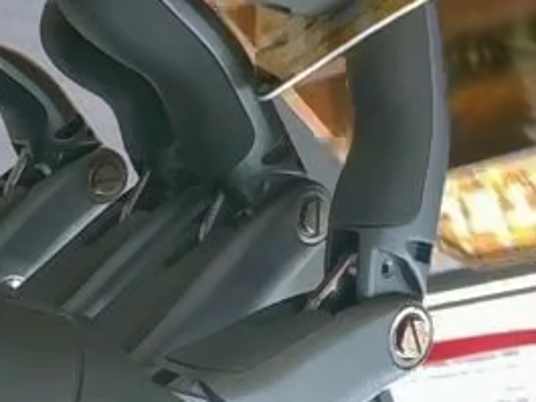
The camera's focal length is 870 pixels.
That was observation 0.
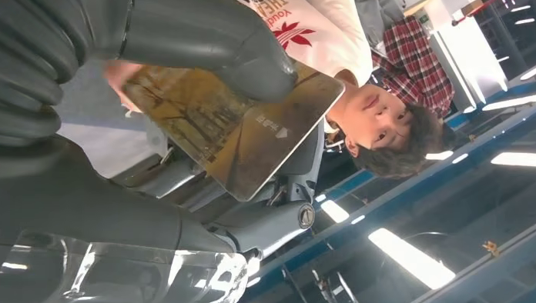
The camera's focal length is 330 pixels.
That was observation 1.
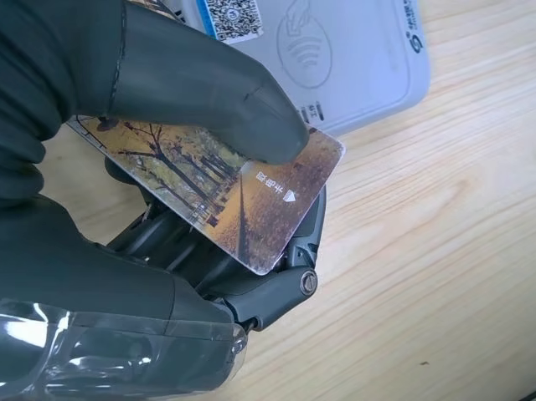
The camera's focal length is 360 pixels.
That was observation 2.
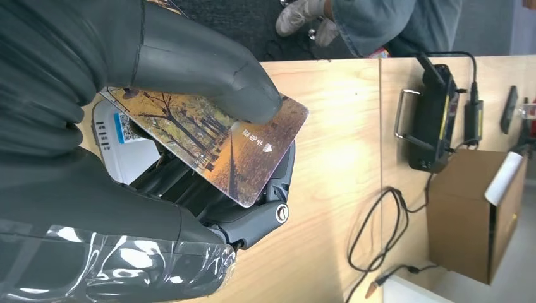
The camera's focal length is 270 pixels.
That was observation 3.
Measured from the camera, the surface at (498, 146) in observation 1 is 372.3cm away.
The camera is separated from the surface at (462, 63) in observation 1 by 472.2cm.
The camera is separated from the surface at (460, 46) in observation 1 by 470.7cm.
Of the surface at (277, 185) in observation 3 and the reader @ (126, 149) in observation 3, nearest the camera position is the surface at (277, 185) in observation 3.
